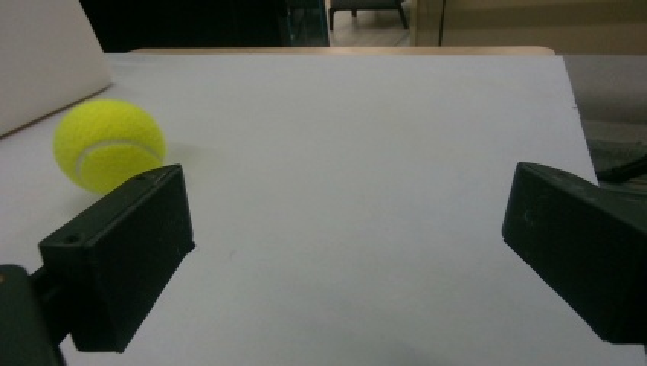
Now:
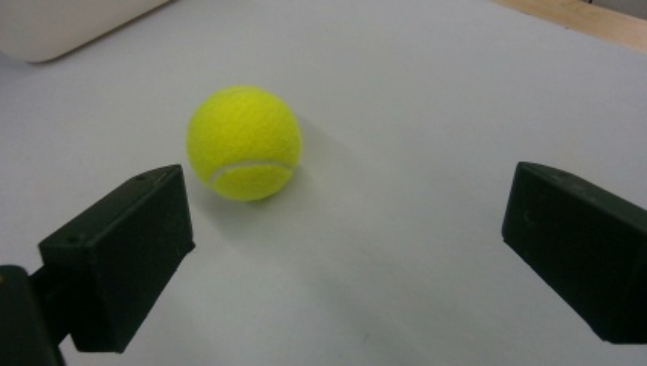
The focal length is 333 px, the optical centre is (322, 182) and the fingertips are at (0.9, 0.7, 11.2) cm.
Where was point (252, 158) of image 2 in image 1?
[109, 138]
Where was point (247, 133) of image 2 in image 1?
[103, 120]
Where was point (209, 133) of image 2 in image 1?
[69, 126]
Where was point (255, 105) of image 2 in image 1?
[110, 103]
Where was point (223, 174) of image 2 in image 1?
[85, 157]
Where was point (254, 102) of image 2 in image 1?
[108, 102]
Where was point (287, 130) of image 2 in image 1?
[142, 119]
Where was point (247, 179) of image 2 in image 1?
[109, 157]
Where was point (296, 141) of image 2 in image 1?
[155, 130]
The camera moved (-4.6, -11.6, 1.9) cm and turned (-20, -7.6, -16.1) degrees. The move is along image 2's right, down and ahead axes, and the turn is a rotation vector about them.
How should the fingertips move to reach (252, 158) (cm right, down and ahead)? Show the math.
Same point in image 1: (109, 138)
Lens distortion: small
With the camera's turn undone = (109, 138) rotated by (20, 7.6, 16.1) degrees = (179, -40)
Parallax in y = -40 − 158 = -198 px
Pixels from centre = -40 − 182 = -222 px
Depth = (focal length × move down − pixels from centre × move ahead) ÷ parallax = (333 × (-11.6) − (-222) × 1.9) ÷ (-198) = (-3862.8 − (-421.8)) ÷ (-198) = -3441 ÷ (-198) = 17.4 cm
Right of the camera = (x − centre x) × depth ÷ focal length = (252 − 322) × 17.4 ÷ 333 = -3.7 cm
Down from the camera = (y − centre y) × depth ÷ focal length = (158 − 182) × 17.4 ÷ 333 = -1.3 cm
Offset = (right, down, depth) − fingertips = (-3.7, -1.3, 17.4) − (0.9, 0.7, 11.2) = (-4.6, -2.0, 6.2) cm
Between the fingers? no
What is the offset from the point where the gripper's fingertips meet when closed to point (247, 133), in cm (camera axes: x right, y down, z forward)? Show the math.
Same point in image 1: (103, 120)
Lens distortion: small
With the camera's turn undone = (103, 120) rotated by (20, 7.6, 16.1) degrees = (175, -64)
Parallax in y = -64 − 133 = -197 px
Pixels from centre = -64 − 182 = -246 px
Depth = (focal length × move down − pixels from centre × move ahead) ÷ parallax = (333 × (-11.6) − (-246) × 1.9) ÷ (-197) = (-3862.8 − (-467.4)) ÷ (-197) = -3395.4 ÷ (-197) = 17.2 cm
Right of the camera = (x − centre x) × depth ÷ focal length = (247 − 322) × 17.2 ÷ 333 = -3.9 cm
Down from the camera = (y − centre y) × depth ÷ focal length = (133 − 182) × 17.2 ÷ 333 = -2.5 cm
Offset = (right, down, depth) − fingertips = (-3.9, -2.5, 17.2) − (0.9, 0.7, 11.2) = (-4.8, -3.2, 6.0) cm
Between the fingers? no
